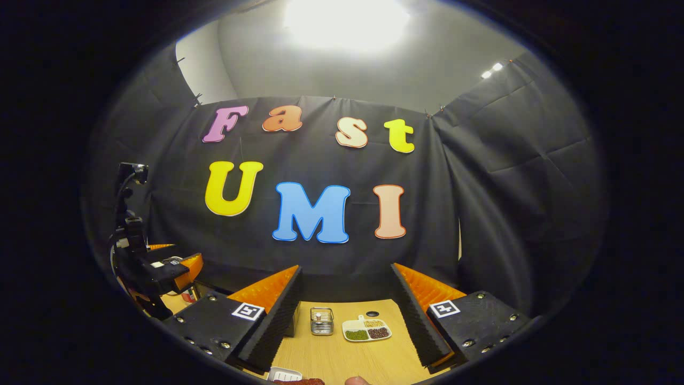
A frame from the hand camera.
camera to the small metal holder at column 321, row 321 distance pls
Answer in mm. No need to be exact. Say it as you would aloud. Three hundred ninety-six millimetres.
Between the spot at pixel column 429, row 229 and the spot at pixel column 336, row 310, what's closest to the camera? The spot at pixel column 336, row 310.
Which one's nearer, the spot at pixel column 308, row 78 or the spot at pixel column 377, row 146? The spot at pixel column 377, row 146.
i need the depth for the spot at pixel column 318, row 108
Answer in mm. No need to be exact. Say it as you would aloud. Nine hundred thirty millimetres.
